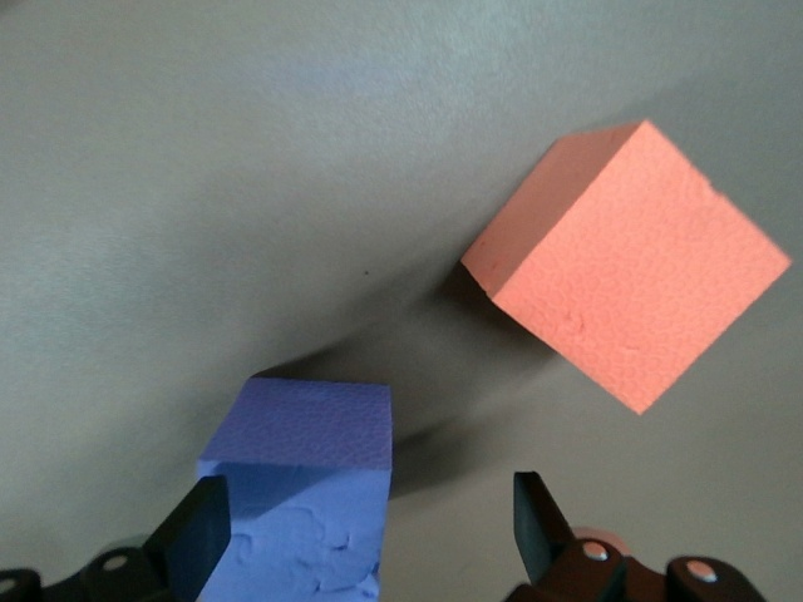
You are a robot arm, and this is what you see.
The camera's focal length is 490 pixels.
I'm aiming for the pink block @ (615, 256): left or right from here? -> right
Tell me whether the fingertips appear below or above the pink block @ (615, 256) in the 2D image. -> Below
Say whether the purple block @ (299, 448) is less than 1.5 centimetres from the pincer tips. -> No
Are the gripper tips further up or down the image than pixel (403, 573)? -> Up
